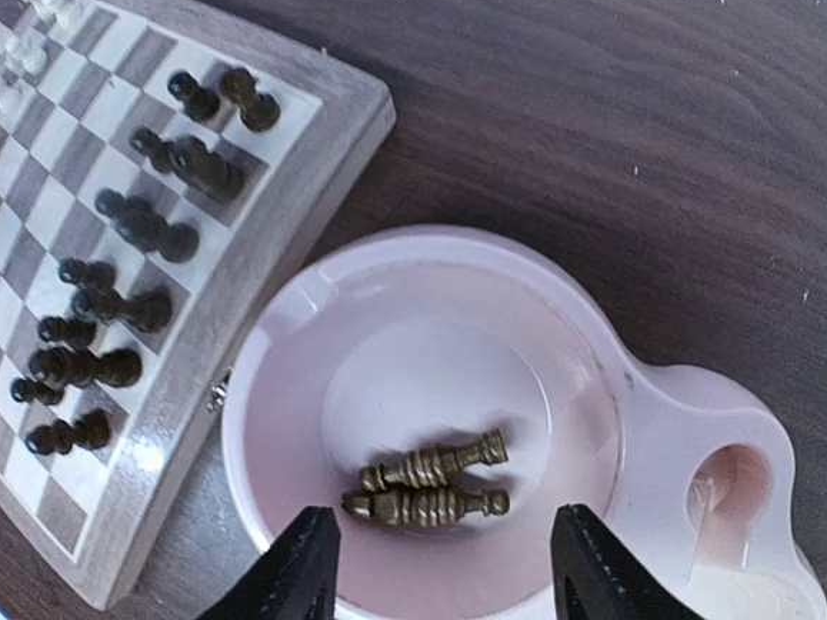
1. Euclidean distance, fingertips → the board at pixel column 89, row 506 (centimetres)?
18.6 cm.
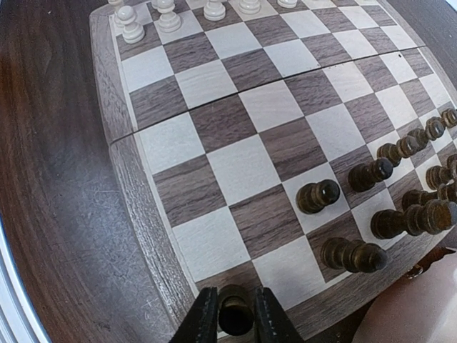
2. Euclidean distance, fingertips → the board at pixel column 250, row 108 (centimetres)?
9.9 cm.
